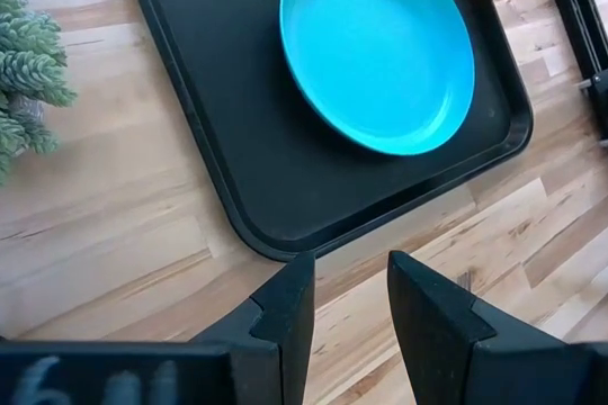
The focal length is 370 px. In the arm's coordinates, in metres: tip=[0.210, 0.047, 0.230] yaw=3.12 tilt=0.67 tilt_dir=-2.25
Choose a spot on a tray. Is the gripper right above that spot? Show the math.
Tray: at (311, 190)
Where the gripper would land: (215, 269)
Gap right in the picture ≈ 0.092 m
Gap up in the picture ≈ 0.079 m
Picture right, in the arm's axes = (cos(yaw), sin(yaw)) = (cos(3.12), sin(3.12)) = (-1.000, 0.022)
Picture up, in the arm's axes = (-sin(yaw), cos(yaw)) = (-0.022, -1.000)
Move = gap right × picture right + gap up × picture up = 0.092 × (-1.000, 0.022) + 0.079 × (-0.022, -1.000) = (-0.094, -0.077) m
Target = tip + move = (0.210, 0.047) + (-0.094, -0.077) = (0.116, -0.030) m
Length of the move = √((-0.094)² + (-0.077)²) = 0.122 m
Lined up (within 0.02 m)? 0.122 ≥ 0.02, so no
